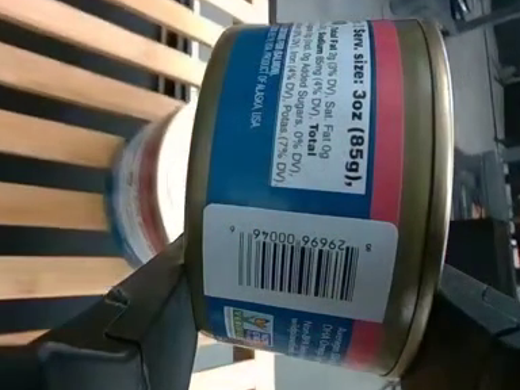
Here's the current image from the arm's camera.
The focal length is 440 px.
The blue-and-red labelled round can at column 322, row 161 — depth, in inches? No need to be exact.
3 in

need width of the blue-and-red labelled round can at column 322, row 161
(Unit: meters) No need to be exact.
0.04 m

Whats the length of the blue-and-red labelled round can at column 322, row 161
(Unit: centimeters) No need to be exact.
7 cm

